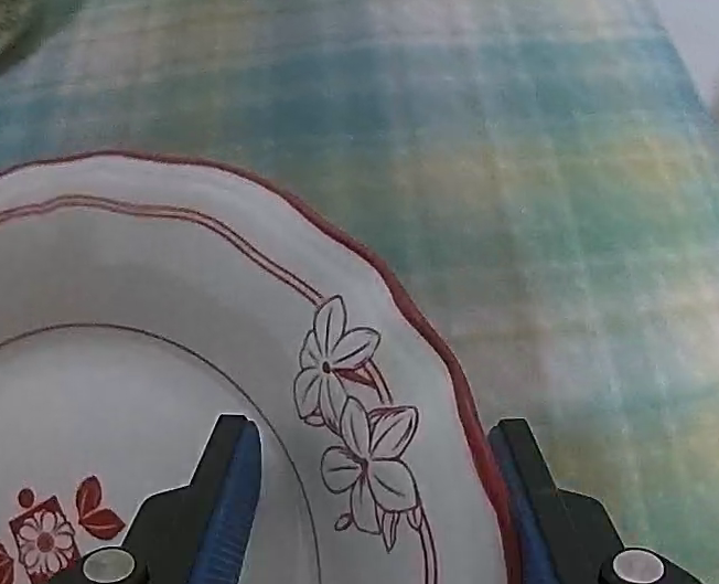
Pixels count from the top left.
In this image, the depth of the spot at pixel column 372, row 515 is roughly 4.1 inches.
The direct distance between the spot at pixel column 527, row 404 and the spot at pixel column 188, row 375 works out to 5.5 inches.
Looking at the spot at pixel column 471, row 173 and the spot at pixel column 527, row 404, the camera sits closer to the spot at pixel column 527, row 404.
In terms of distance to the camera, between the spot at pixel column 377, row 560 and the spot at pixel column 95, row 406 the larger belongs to the spot at pixel column 95, row 406.
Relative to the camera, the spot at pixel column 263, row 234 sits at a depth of 4.7 inches.
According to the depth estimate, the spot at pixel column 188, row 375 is 5.2 inches from the camera.
